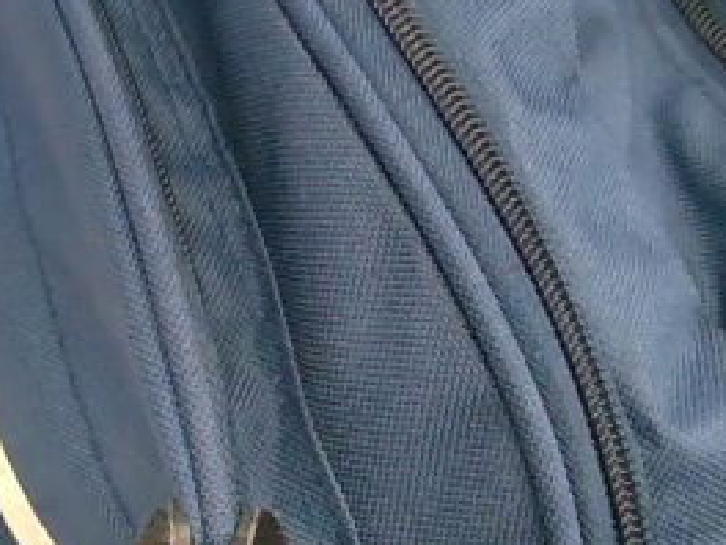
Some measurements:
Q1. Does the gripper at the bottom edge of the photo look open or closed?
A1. Slightly open

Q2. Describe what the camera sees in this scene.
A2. The view is a close-up of blue woven fabric, apparently part of a bag, with raised piping and seams curving down across it. A long dark zipper runs down the right side, with part of another at the top right corner. The tips of a gripper show at the bottom edge, and a pale curved strip is visible in the lower left corner.

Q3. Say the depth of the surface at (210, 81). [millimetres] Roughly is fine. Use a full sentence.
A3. Along the camera's viewing axis, the surface at (210, 81) is 186 millimeters out.

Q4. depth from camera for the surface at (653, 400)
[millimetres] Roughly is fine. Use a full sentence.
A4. In this image, the depth of the surface at (653, 400) is roughly 166 millimeters.

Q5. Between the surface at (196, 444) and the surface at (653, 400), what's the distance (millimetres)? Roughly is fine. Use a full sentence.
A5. Taking depth into account, the surface at (196, 444) and the surface at (653, 400) are 69 millimeters apart.

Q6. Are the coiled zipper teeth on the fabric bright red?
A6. No, the zipper teeth are a dark grey-brown colour.

